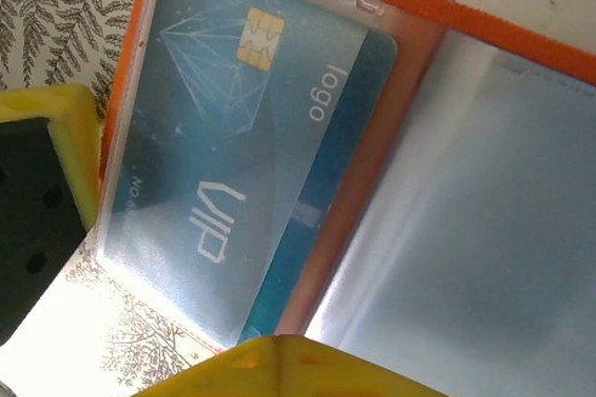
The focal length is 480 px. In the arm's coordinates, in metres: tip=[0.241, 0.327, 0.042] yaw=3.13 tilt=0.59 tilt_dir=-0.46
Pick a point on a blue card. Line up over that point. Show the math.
Blue card: at (233, 168)
Spot straight below the gripper: (319, 319)
Offset right in the picture ≈ -0.018 m
Offset up in the picture ≈ 0.035 m
Picture right, in the arm's axes = (cos(yaw), sin(yaw)) = (cos(3.13), sin(3.13)) = (-1.000, 0.012)
Picture up, in the arm's axes = (-sin(yaw), cos(yaw)) = (-0.012, -1.000)
Move = offset right * picture right + offset up * picture up = -0.018 * (-1.000, 0.012) + 0.035 * (-0.012, -1.000) = (0.018, -0.035) m
New position = tip + move = (0.241, 0.327) + (0.018, -0.035) = (0.259, 0.292) m
Length of the move = sqrt(0.018^2 + (-0.035)^2) = 0.039 m
Lined up already (within 0.02 m)? 0.039 >= 0.02, so no
